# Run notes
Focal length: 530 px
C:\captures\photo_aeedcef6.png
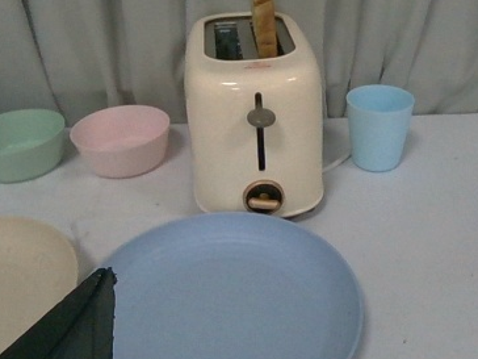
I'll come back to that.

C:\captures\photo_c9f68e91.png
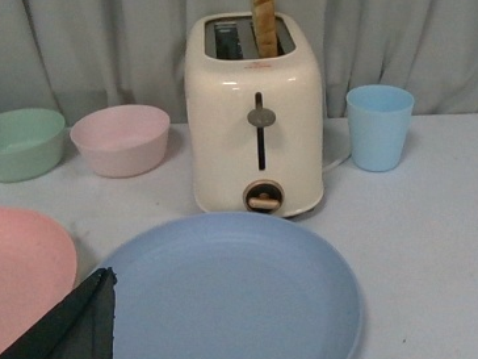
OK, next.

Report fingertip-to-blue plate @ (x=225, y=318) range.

roughly 349 millimetres

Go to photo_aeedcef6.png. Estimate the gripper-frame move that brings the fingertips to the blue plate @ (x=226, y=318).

left by 40 millimetres / down by 261 millimetres / forward by 226 millimetres

